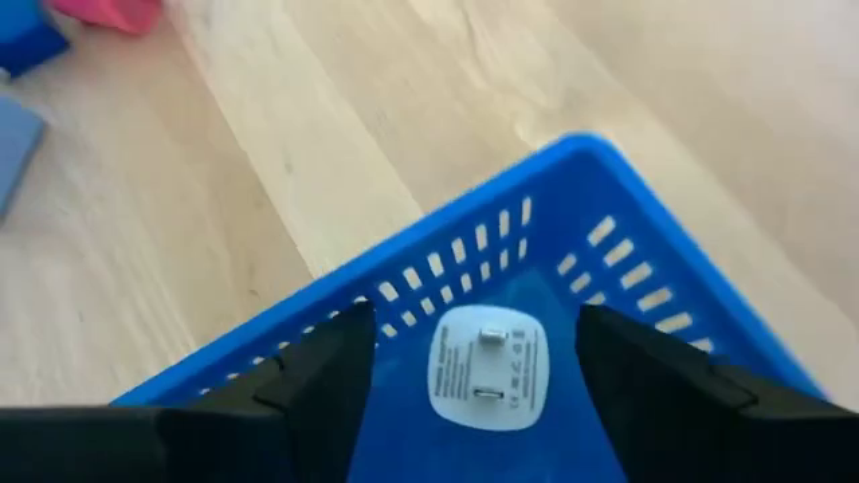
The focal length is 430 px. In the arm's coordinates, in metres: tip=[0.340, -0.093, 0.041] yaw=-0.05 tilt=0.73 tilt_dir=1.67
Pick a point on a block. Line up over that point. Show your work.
Block: pixel (34, 40)
Spot straight below the gripper: (477, 338)
Error right in the picture ≈ -0.194 m
Error up in the picture ≈ 0.130 m
Picture right, in the arm's axes = (cos(yaw), sin(yaw)) = (cos(-0.05), sin(-0.05)) = (0.999, -0.050)
Picture up, in the arm's axes = (-sin(yaw), cos(yaw)) = (0.050, 0.999)
Move = error right * picture right + error up * picture up = -0.194 * (0.999, -0.050) + 0.130 * (0.050, 0.999) = (-0.187, 0.140) m
Target = tip + move = (0.340, -0.093) + (-0.187, 0.140) = (0.153, 0.047) m
Length of the move = sqrt((-0.187)^2 + 0.140^2) = 0.234 m
Lined up before the move (within 0.02 m)? 0.234 >= 0.02, so no
